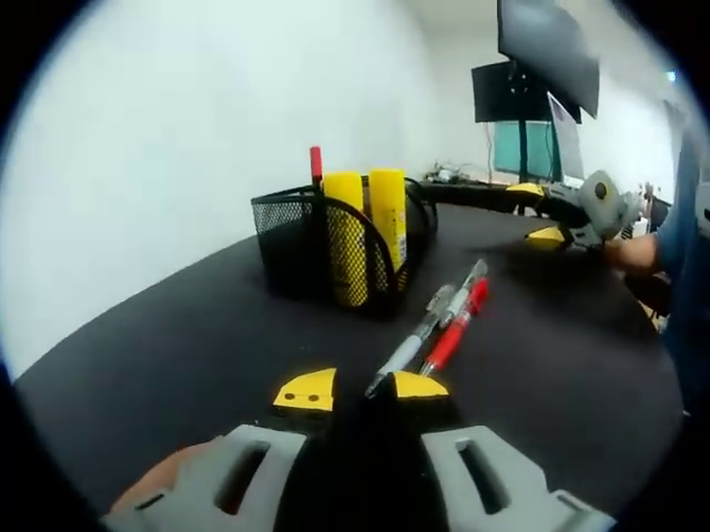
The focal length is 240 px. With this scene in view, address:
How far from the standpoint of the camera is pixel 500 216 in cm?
48.3

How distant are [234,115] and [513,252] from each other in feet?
1.825

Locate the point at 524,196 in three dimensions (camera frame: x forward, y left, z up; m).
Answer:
(0.221, -0.197, 0.083)

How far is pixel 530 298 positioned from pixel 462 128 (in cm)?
218.9

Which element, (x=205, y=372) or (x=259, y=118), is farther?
(x=259, y=118)

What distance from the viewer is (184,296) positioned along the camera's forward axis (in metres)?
0.233

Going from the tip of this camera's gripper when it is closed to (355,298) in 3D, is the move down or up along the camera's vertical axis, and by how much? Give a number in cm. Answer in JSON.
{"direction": "up", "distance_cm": 2.3}

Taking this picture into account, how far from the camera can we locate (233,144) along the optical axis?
37.6 centimetres

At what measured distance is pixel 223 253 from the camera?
1.249 ft

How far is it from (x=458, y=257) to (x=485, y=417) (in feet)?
0.715

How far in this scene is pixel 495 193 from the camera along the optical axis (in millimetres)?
1033

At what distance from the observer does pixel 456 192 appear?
114.6 cm

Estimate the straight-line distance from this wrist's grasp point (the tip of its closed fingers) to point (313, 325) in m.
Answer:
0.065

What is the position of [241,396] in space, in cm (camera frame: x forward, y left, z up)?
(11.3, 7.1, -7.9)

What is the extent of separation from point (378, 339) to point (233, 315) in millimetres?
137

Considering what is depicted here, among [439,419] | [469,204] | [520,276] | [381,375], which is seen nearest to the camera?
[439,419]

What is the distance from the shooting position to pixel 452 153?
6.208 ft

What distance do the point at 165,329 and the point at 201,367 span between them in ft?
0.288

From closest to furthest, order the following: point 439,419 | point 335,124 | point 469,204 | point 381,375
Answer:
1. point 439,419
2. point 381,375
3. point 335,124
4. point 469,204

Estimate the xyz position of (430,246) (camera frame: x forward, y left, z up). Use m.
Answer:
(0.322, -0.101, 0.027)

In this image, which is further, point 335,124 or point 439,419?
point 335,124

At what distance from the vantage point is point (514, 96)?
0.690 meters

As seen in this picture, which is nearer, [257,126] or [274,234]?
[274,234]

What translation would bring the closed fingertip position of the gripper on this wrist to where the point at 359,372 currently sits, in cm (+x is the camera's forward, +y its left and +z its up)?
(0.7, -0.3, -1.4)

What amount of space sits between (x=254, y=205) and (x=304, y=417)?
0.588ft

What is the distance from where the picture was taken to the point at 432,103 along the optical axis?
4.704 ft

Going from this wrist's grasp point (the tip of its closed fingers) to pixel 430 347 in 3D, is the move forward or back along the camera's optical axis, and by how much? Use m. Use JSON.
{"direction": "forward", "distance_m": 0.020}
